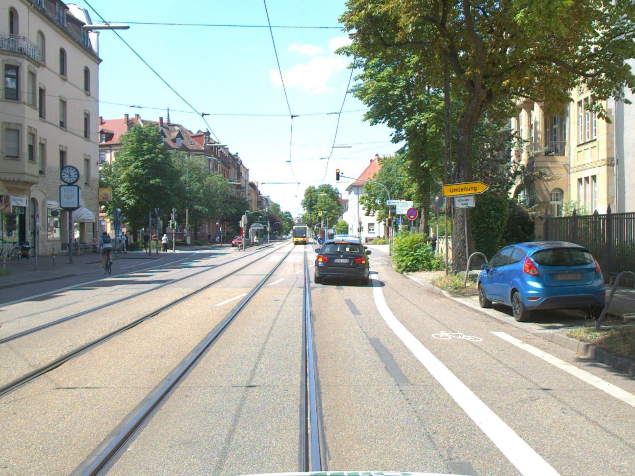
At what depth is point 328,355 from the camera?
27.2ft

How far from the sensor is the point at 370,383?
6542 millimetres

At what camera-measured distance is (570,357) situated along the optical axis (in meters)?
8.65

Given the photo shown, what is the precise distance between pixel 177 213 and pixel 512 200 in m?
50.6

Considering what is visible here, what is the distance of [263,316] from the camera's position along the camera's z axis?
12118 mm

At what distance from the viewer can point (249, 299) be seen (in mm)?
15649

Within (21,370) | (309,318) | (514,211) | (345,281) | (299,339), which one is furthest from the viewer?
(514,211)

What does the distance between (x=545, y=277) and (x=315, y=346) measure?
525cm

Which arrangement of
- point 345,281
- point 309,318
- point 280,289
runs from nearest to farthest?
point 309,318 → point 280,289 → point 345,281

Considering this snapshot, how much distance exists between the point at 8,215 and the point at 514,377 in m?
38.7

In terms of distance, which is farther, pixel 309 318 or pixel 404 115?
pixel 404 115

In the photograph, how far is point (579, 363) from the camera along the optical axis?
8.25 metres

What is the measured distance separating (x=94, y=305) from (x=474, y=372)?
1005 centimetres

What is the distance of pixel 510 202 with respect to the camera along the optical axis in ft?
111

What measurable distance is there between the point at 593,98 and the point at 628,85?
44.7 ft

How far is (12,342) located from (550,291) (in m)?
9.13

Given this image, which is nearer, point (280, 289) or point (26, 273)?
point (280, 289)

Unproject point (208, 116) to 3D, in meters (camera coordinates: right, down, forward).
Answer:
(-3.75, -3.99, 22.05)

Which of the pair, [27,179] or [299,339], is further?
[27,179]

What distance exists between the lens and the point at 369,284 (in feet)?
67.9

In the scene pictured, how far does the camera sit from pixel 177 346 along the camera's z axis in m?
8.80

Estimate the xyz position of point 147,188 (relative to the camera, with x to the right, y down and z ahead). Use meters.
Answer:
(-18.66, -5.18, 70.75)

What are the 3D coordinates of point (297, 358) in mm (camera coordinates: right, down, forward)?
(-251, 1438, 8022)
